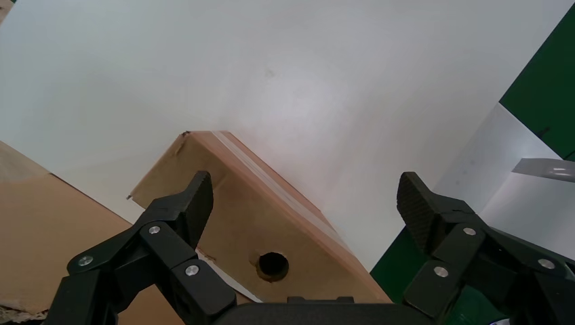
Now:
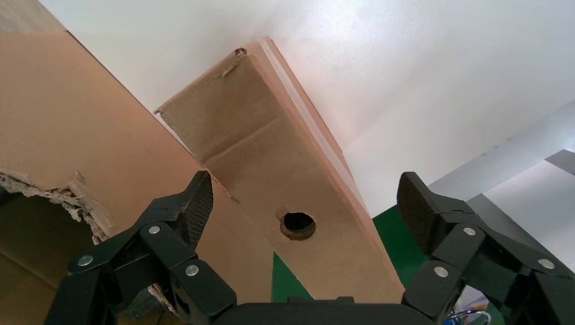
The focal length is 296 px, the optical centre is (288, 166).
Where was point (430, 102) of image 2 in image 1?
[380, 146]
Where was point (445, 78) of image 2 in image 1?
[384, 124]
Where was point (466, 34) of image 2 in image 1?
[385, 86]
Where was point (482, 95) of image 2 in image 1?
[421, 128]
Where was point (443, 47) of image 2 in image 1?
[371, 100]
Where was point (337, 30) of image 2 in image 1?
[281, 110]
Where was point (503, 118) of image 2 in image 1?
[448, 141]
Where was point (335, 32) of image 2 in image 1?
[280, 112]
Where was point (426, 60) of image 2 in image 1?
[363, 114]
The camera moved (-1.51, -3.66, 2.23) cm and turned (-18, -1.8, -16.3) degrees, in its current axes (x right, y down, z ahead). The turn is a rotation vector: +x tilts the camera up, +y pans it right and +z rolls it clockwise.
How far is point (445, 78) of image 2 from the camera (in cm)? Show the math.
Same point in image 1: (384, 124)
Lens distortion: small
Without the rotation = (384, 124) rotated by (18, 1.8, 16.3) degrees = (426, 56)
Disparity in y = 56 - 78 = -22 px
Pixels from centre = 56 - 166 = -110 px
Depth = (focal length * move down - pixels from centre * move ahead) / disparity = (296 * (-3.66) - (-110) * 2.23) / (-22) = (-1083.36 - (-245.3)) / (-22) = -838.06 / (-22) = 38.1 cm
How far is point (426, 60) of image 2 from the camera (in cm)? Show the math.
Same point in image 1: (363, 114)
Lens distortion: small
Without the rotation = (363, 114) rotated by (18, 1.8, 16.3) degrees = (408, 38)
Disparity in y = 38 - 60 = -22 px
Pixels from centre = 38 - 166 = -128 px
Depth = (focal length * move down - pixels from centre * move ahead) / disparity = (296 * (-3.66) - (-128) * 2.23) / (-22) = (-1083.36 - (-285.44)) / (-22) = -797.92 / (-22) = 36.3 cm
